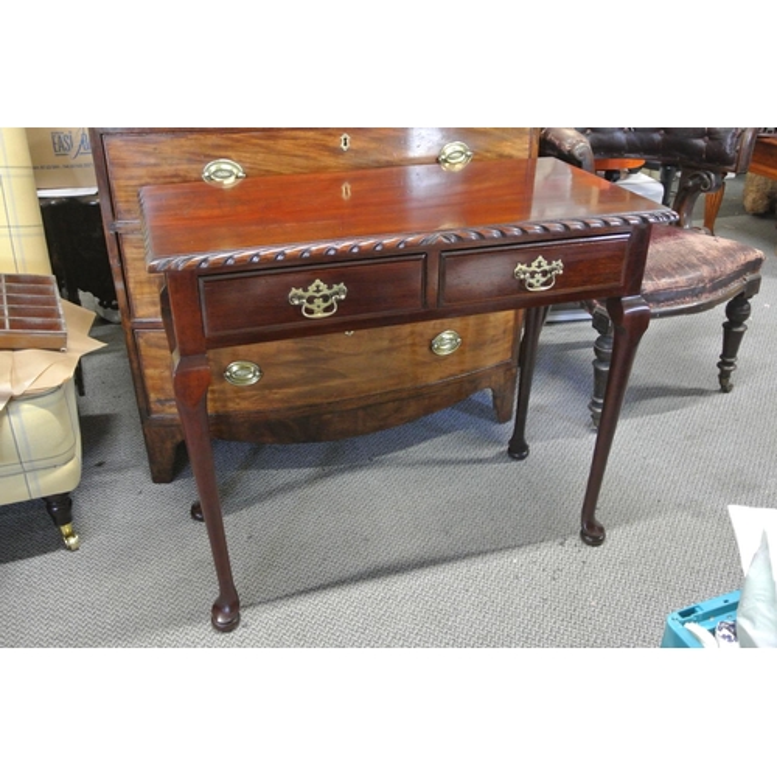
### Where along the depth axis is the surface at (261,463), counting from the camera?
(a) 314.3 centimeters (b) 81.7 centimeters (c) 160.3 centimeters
(a) 314.3 centimeters

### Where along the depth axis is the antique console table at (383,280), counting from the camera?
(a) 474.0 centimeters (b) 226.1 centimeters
(b) 226.1 centimeters

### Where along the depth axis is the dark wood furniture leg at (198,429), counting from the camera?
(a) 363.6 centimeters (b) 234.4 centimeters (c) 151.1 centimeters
(b) 234.4 centimeters

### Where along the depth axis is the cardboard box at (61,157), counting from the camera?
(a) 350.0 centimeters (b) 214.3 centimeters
(a) 350.0 centimeters

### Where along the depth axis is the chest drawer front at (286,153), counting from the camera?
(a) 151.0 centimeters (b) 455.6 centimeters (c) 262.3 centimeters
(c) 262.3 centimeters

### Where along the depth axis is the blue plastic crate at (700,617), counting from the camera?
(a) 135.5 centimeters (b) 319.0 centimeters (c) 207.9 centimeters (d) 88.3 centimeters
(c) 207.9 centimeters

